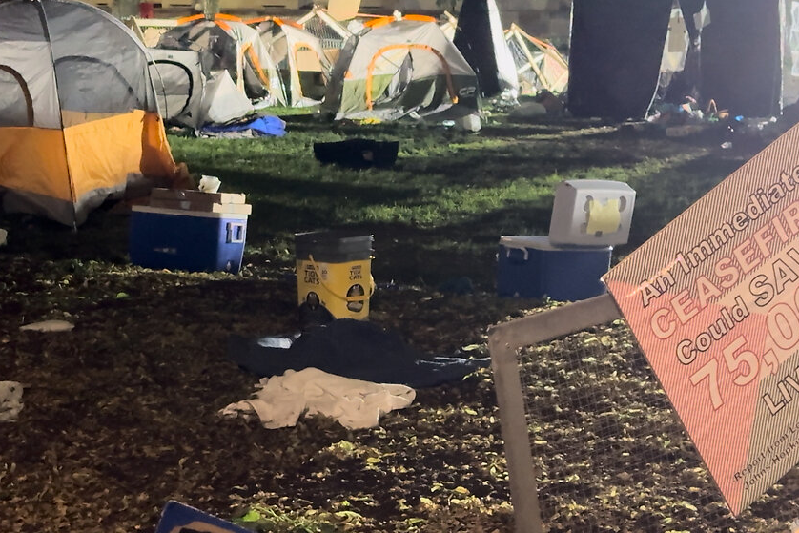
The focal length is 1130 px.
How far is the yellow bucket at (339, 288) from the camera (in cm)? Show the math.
Opposite edges: (296, 287), (374, 287)
True size ≈ 38.0 cm
Size in the image = 374 - 296 = 78 px
Distance from the camera = focal length * true size / size in the image = 1130 * 38.0 / 78 = 550.5 cm
